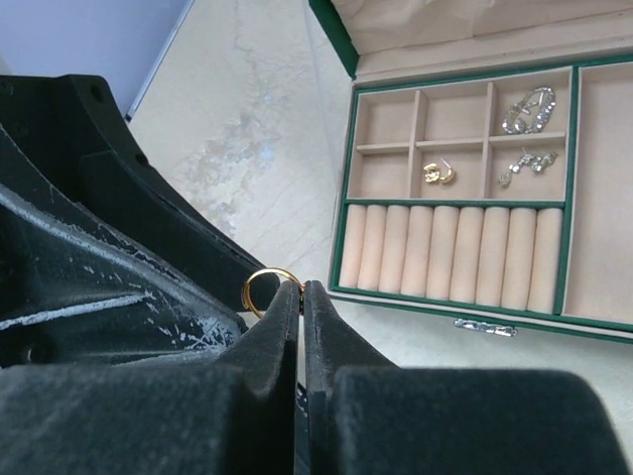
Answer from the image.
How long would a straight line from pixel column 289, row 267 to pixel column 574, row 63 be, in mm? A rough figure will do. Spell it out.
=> Two hundred sixty-nine millimetres
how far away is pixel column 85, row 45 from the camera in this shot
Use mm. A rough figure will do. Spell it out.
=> Five hundred thirty-nine millimetres
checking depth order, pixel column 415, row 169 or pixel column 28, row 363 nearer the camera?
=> Pixel column 28, row 363
